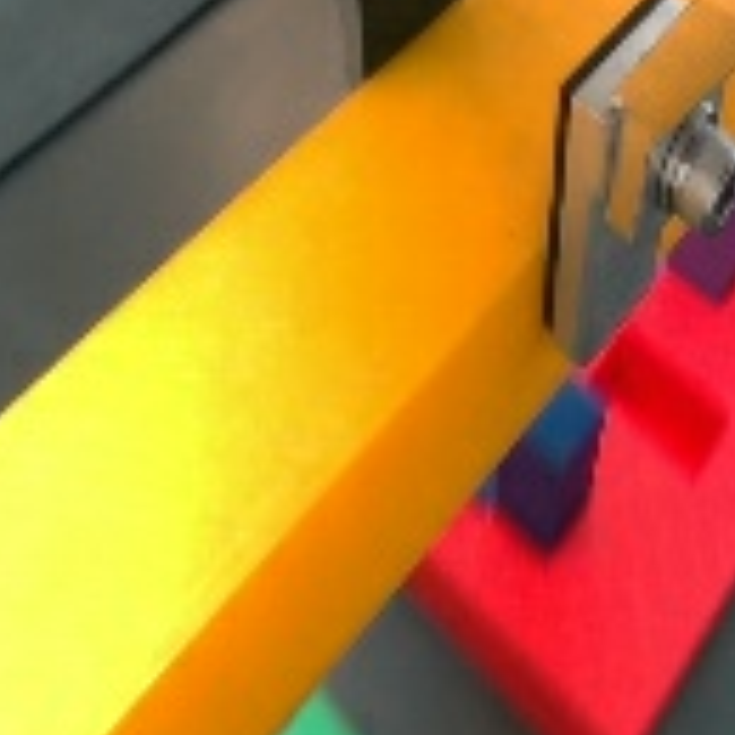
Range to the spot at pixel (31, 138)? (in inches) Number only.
22.8
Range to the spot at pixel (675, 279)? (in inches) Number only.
17.0
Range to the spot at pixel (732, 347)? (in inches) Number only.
16.2
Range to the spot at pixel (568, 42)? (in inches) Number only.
6.5
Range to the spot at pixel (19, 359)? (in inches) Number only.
20.1
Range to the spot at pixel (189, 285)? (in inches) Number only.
5.7
